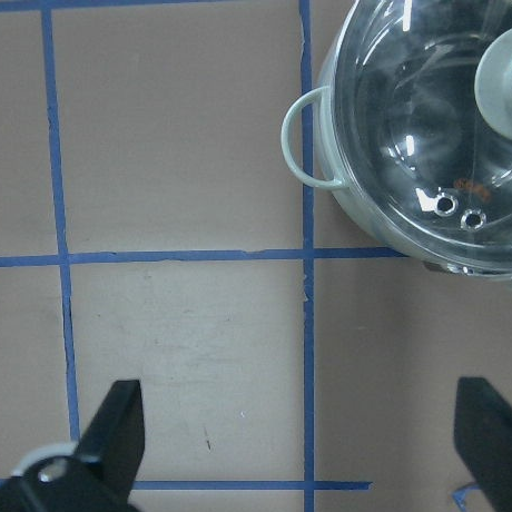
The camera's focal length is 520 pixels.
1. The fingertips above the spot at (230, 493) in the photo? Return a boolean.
True
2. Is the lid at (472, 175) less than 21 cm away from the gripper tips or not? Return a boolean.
False
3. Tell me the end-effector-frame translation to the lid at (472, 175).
Right by 16.1 cm / up by 5.5 cm / forward by 30.3 cm
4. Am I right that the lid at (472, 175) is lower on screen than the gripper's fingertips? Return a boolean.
False
